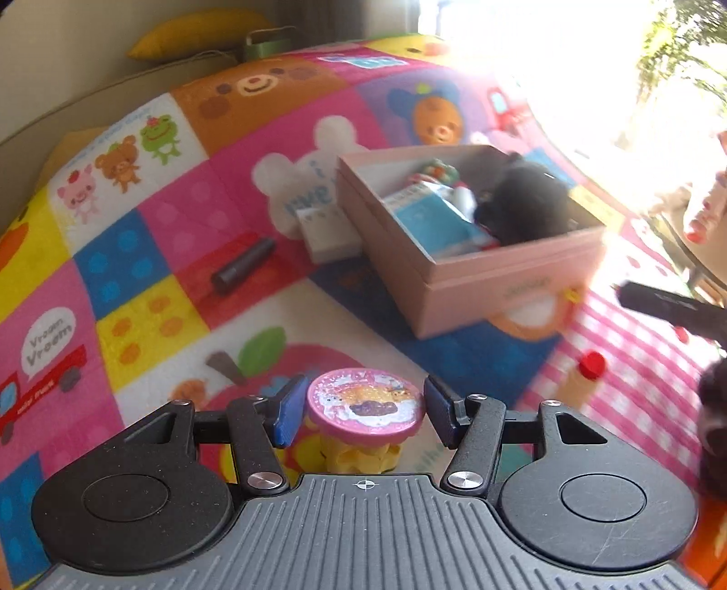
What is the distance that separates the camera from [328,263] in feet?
0.996

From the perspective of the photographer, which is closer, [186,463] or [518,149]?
[186,463]

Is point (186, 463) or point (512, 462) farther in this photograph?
point (512, 462)

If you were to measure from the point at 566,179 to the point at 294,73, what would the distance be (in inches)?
17.74

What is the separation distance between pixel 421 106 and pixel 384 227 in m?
0.254

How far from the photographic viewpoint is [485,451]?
72mm

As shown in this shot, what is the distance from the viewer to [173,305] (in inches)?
10.42

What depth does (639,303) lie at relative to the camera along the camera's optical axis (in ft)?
0.509

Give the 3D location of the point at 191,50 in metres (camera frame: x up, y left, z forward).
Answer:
(0.656, 0.452, 0.624)

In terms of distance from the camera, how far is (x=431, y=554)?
0.042m

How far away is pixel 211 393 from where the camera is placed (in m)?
0.206

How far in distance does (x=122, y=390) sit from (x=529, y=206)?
0.323 m

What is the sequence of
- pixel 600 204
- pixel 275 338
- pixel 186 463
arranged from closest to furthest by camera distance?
1. pixel 186 463
2. pixel 275 338
3. pixel 600 204

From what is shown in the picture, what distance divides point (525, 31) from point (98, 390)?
8.999 feet

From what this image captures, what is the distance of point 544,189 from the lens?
0.204m

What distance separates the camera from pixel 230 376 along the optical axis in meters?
0.216

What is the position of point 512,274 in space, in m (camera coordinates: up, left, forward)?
(0.018, -0.106, 0.225)

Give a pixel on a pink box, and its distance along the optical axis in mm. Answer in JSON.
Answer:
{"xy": [477, 272], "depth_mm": 213}

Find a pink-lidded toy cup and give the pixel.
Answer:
(366,402)
